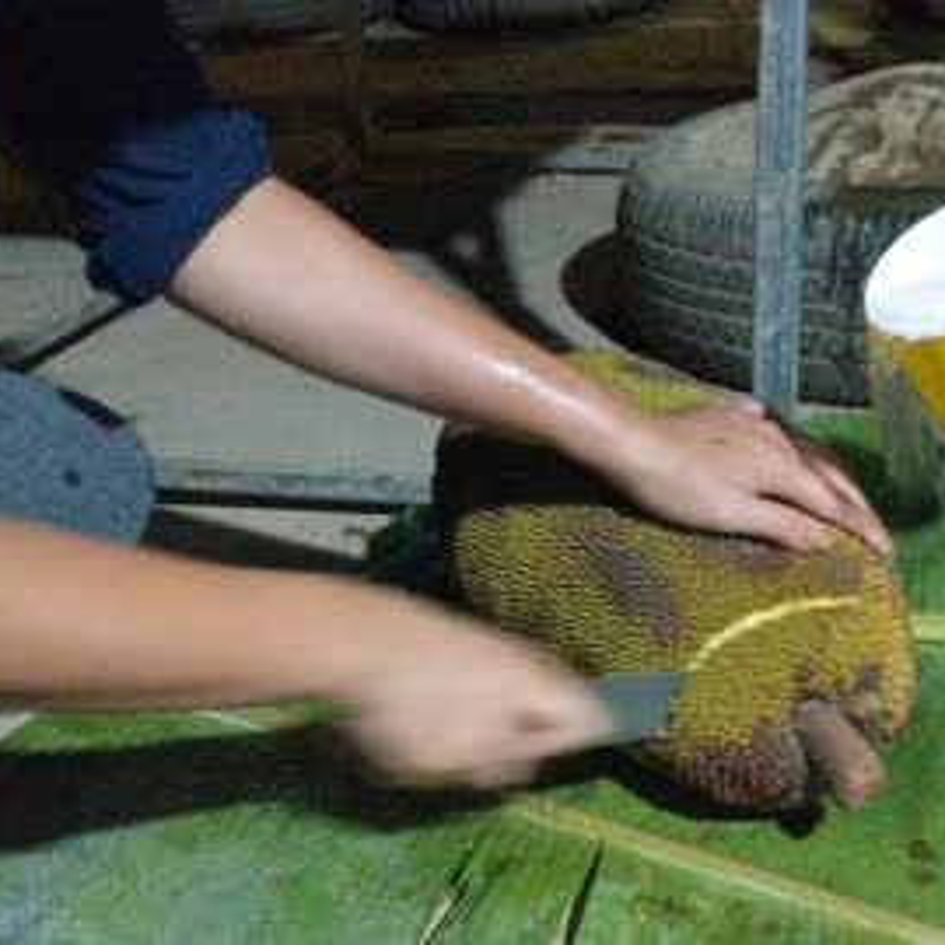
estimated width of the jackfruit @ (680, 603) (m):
0.19
